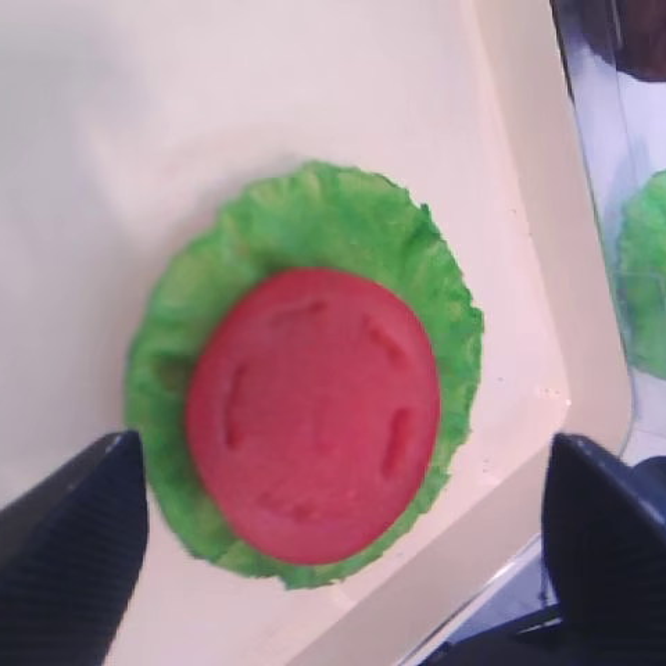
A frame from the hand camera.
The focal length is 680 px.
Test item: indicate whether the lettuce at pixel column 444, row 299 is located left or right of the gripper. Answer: right
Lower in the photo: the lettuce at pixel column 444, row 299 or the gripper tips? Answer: the gripper tips
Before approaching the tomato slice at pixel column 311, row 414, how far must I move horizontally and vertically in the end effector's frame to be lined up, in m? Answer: left 0.008 meters and down 0.024 meters
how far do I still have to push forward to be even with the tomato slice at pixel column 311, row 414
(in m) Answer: 0.056 meters
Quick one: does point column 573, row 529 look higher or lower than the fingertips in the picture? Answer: lower
